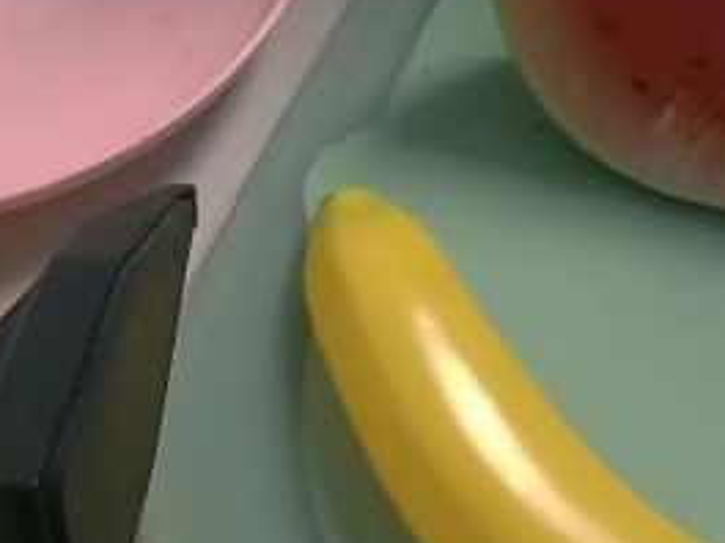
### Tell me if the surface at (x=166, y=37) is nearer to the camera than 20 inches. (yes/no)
yes

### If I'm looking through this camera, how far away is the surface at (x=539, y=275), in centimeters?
25.9 centimeters

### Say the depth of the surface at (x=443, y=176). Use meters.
0.270 meters

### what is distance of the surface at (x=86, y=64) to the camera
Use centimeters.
27.4 centimeters

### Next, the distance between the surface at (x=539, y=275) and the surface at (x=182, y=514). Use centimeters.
9.8 centimeters

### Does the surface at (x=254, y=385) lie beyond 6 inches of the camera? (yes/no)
yes

